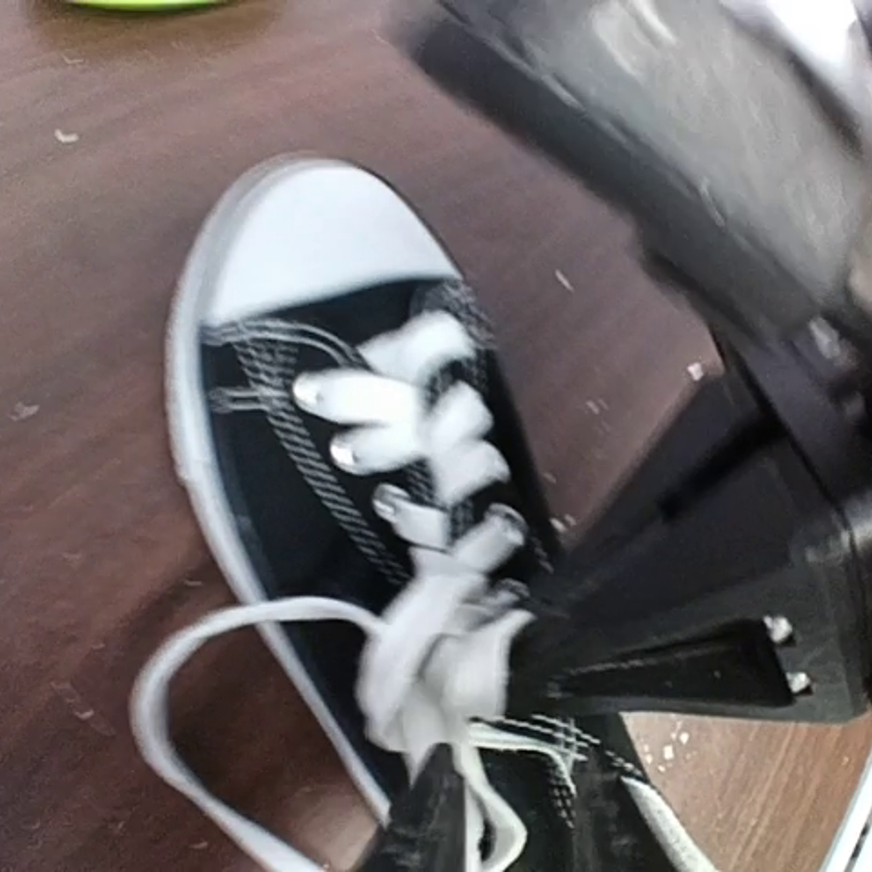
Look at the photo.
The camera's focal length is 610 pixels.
Cam-frame end effector up/down to face the sneaker at (355, 462) = up
the sneaker at (355, 462) along-axis offset from the gripper tips (meters) = 0.07
the sneaker at (355, 462) side-to-side offset from the fingertips (meters) = left 0.04
